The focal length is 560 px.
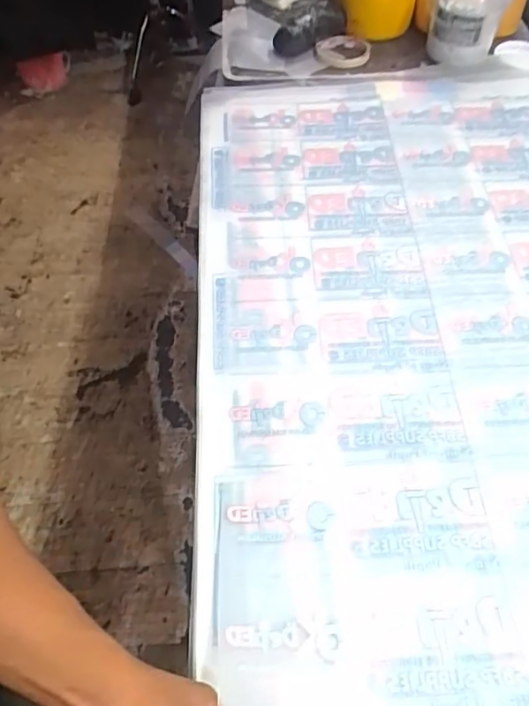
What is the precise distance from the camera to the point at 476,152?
79.5 cm

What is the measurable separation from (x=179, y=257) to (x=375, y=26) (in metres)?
1.056

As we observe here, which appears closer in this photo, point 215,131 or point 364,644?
point 364,644

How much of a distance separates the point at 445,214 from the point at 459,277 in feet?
0.350

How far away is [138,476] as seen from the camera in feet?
4.530

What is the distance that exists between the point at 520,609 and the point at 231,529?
243 millimetres

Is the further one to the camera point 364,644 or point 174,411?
point 174,411

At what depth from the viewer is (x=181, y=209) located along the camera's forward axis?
2020 millimetres

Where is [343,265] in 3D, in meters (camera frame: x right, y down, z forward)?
(0.096, -0.106, 0.670)

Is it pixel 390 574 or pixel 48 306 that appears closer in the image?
pixel 390 574

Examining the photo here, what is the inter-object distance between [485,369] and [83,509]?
106.1 cm

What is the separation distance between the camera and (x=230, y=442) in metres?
0.545

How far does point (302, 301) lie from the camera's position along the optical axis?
643 millimetres

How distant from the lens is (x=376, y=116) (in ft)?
2.767

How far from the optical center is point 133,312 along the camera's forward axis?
5.674ft

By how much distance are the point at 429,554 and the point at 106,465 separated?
1.063m

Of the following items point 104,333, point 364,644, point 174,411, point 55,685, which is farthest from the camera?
point 104,333

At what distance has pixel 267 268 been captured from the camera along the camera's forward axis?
2.191 feet

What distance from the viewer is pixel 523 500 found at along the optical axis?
0.504 meters

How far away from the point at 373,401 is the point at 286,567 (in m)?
0.179

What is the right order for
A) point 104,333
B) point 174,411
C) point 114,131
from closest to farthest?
point 174,411 < point 104,333 < point 114,131

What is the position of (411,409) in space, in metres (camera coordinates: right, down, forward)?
(0.146, 0.055, 0.558)

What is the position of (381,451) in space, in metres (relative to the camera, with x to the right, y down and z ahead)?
(0.111, 0.093, 0.537)
